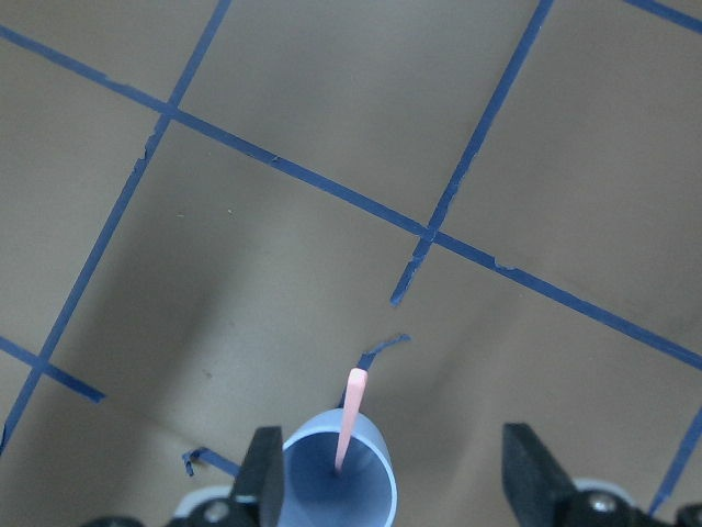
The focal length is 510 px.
- From the wrist camera, does the cup show up left or right of the gripper?
- Left.
- Is the cup still farther away than 10 inches along the line the tool tip is pointing?
- Nope.
- For the cup, give the up-or-down offset from the gripper's boresight in the wrist image. Measure in inches.
- Down 5.2 inches.
